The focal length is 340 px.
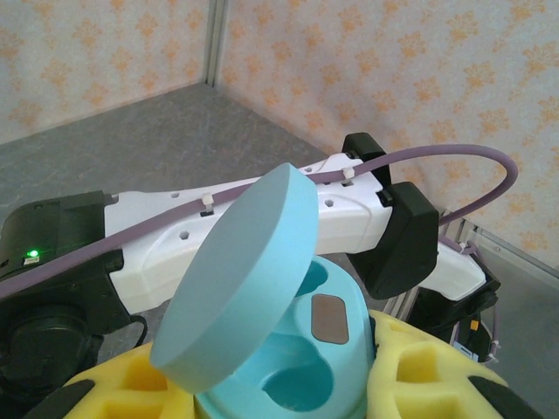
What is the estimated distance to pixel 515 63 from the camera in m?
0.610

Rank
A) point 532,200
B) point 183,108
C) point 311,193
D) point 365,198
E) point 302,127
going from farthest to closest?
1. point 302,127
2. point 183,108
3. point 532,200
4. point 365,198
5. point 311,193

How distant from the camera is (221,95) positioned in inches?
36.87

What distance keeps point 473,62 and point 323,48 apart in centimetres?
31.5

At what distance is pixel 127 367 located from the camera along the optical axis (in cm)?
6.9

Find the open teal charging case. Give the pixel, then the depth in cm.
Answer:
(325, 307), 8.3 cm

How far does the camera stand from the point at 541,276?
0.711 m

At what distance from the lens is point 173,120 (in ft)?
2.604

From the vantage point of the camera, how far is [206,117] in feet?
2.757

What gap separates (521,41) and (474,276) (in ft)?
1.473

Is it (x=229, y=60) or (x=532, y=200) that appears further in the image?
(x=229, y=60)

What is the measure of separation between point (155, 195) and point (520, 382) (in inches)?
24.17

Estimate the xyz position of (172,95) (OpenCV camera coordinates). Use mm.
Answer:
(-263, -293, 874)

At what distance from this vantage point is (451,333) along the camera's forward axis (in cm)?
54.8

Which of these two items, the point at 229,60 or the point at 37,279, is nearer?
the point at 37,279

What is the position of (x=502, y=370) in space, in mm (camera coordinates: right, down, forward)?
(357, 252, 534)

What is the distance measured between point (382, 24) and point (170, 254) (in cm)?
70.5

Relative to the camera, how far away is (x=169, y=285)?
20.3cm
